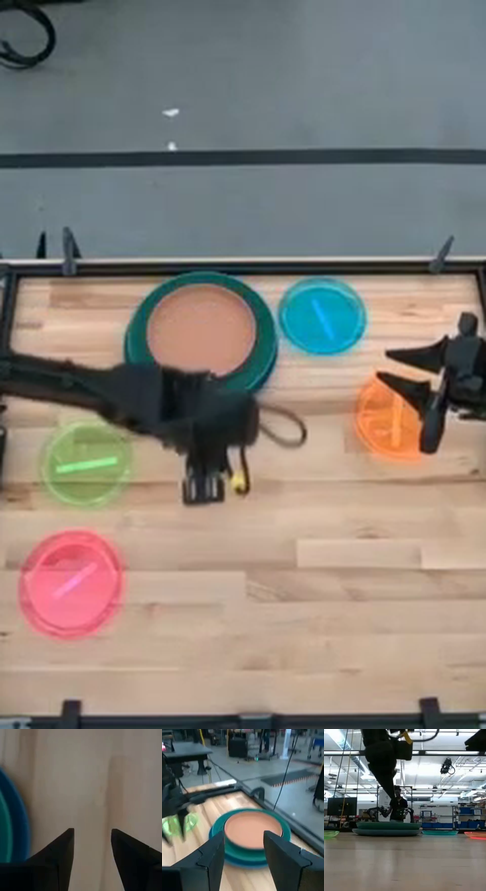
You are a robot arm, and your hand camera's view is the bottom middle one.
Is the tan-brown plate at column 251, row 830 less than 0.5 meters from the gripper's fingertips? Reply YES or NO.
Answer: YES
